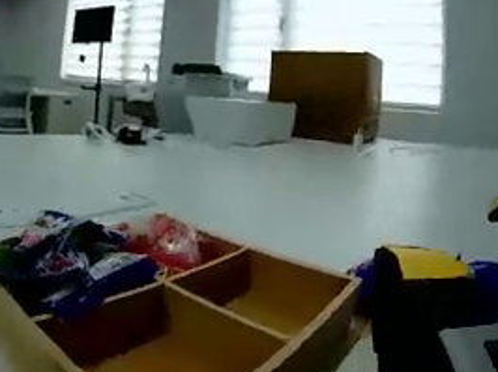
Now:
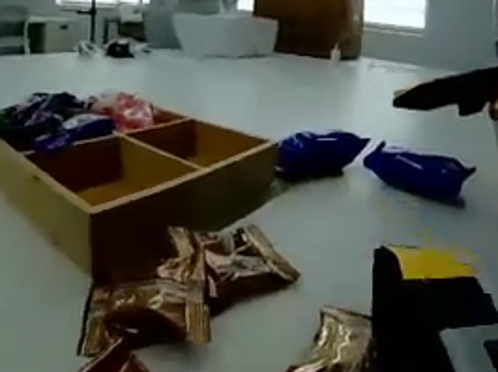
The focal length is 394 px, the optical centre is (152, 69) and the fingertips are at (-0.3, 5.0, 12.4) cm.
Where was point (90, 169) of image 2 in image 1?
[125, 328]
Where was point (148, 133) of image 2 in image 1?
[198, 275]
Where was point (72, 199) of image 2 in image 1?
out of view
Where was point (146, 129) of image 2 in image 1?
[195, 271]
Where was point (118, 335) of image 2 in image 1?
out of view
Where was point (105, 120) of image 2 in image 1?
[143, 261]
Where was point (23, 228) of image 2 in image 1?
out of view
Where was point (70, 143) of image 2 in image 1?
[99, 300]
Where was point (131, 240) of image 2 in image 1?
out of view
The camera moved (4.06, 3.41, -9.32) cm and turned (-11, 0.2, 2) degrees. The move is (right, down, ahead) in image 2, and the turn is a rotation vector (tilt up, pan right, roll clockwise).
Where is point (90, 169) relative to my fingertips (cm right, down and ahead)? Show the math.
In image 1: (125, 328)
Lens distortion: too large to triangulate
Depth ≈ 32.5 cm
Right of the camera ≈ -5.2 cm
Down from the camera ≈ 8.5 cm
Offset = (right, down, depth) − fingertips = (-5.2, 8.5, 32.5) − (-0.3, 5.0, 12.4) = (-4.9, 3.5, 20.1) cm
Between the fingers? no
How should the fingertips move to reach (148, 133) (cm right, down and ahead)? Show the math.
In image 1: (198, 275)
Lens distortion: too large to triangulate
Depth ≈ 37.0 cm
Right of the camera = (x − centre x) × depth ÷ focal length = (148 − 152) × 37.0 ÷ 394 = -0.4 cm
Down from the camera = (y − centre y) × depth ÷ focal length = (133 − 69) × 37.0 ÷ 394 = 6.0 cm
Offset = (right, down, depth) − fingertips = (-0.4, 6.0, 37.0) − (-0.3, 5.0, 12.4) = (-0.1, 1.0, 24.6) cm
Between the fingers? no
